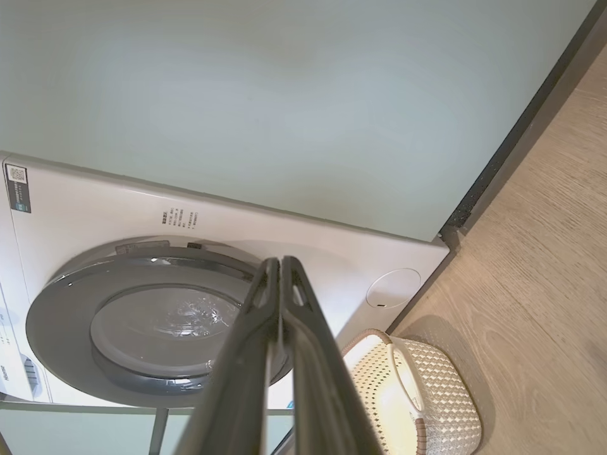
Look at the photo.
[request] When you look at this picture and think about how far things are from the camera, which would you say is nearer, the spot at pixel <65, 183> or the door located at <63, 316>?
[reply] spot at pixel <65, 183>
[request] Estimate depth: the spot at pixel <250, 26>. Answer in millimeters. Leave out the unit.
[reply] 310
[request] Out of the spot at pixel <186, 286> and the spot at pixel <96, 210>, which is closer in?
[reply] spot at pixel <96, 210>
